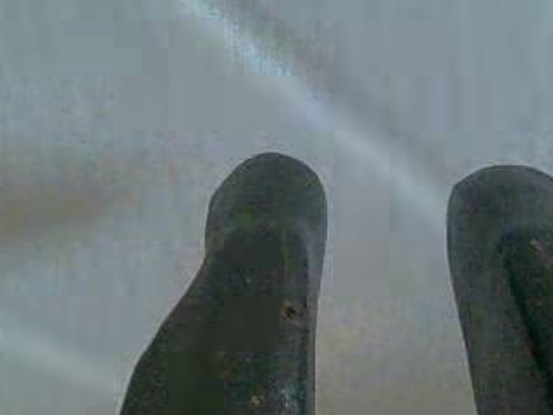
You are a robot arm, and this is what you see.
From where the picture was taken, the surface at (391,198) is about 5.9in away.
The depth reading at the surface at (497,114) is 5.3in.
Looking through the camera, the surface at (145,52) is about 5.0in away.
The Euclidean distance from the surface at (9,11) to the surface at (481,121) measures 3.5in.
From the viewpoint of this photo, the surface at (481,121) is 5.3in away.
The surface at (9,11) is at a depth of 4.7in.
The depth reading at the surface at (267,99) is 5.2in.
